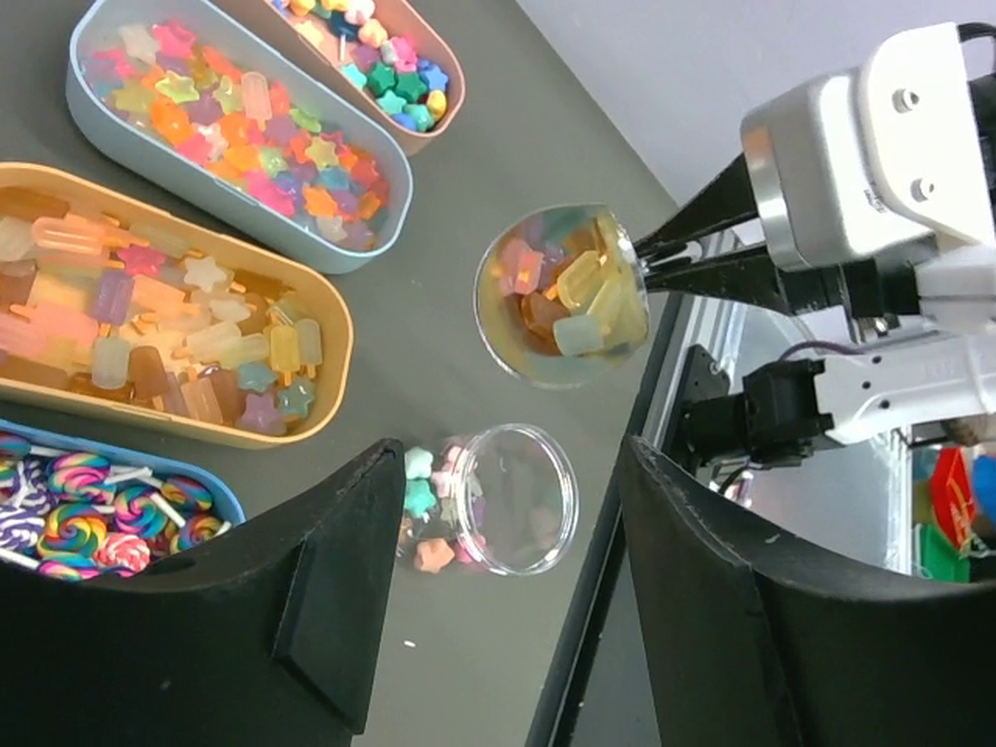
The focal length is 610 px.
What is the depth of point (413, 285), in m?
0.444
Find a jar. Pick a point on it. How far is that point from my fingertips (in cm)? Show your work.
Where the fingertips would meet: at (509, 452), depth ≈ 14.9 cm
Jar: at (489, 497), depth ≈ 34.4 cm
Ahead = object depth - fingertip depth = 34.4 - 14.9 = 19.5 cm
Right of the fingertips ≈ -1.0 cm
Down from the fingertips ≈ 5.0 cm
Straight-line distance = √(ahead² + right² + down²) = √(19.5² + (-1.0)² + 5.0²) = 20.2 cm
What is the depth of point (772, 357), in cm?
78.7
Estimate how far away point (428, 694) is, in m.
0.381
